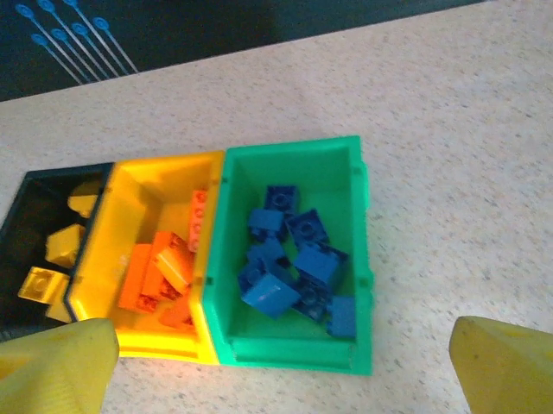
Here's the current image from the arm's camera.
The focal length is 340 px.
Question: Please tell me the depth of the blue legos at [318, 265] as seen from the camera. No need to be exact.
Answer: Approx. 26 centimetres

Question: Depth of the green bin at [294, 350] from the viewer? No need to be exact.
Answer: Approx. 25 centimetres

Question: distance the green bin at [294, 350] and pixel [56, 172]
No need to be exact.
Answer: Approx. 31 centimetres

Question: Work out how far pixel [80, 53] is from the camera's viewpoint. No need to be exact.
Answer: Approx. 51 centimetres

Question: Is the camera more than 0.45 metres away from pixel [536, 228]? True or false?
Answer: False

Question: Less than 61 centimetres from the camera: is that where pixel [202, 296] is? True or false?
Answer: True

